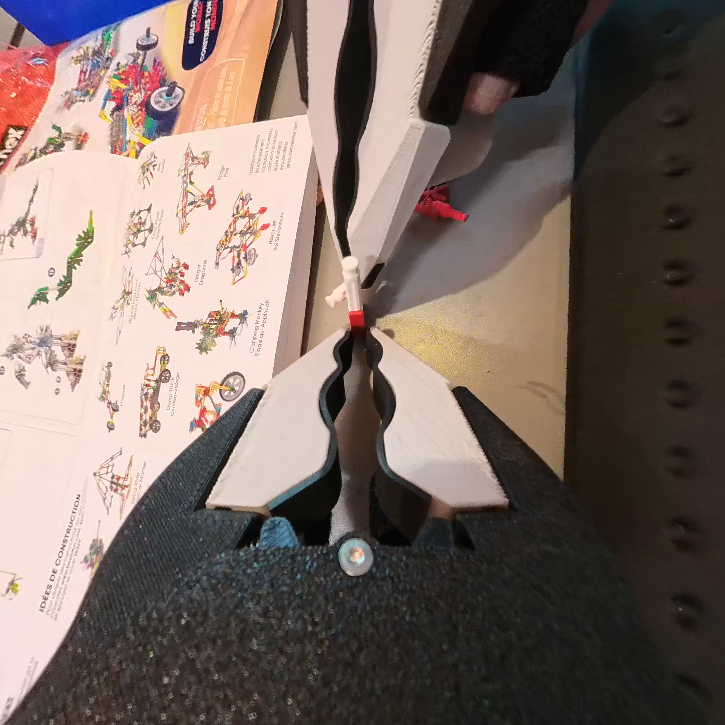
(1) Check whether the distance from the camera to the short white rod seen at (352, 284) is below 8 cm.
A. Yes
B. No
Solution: B. No
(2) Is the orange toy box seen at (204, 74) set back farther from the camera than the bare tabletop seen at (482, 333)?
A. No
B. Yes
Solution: B. Yes
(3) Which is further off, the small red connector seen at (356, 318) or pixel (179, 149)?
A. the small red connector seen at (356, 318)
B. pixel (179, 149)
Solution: B. pixel (179, 149)
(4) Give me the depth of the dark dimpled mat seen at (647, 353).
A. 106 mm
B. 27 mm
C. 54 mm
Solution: A. 106 mm
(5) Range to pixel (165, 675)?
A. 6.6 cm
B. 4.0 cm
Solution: B. 4.0 cm
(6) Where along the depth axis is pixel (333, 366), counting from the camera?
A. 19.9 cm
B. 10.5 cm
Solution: B. 10.5 cm
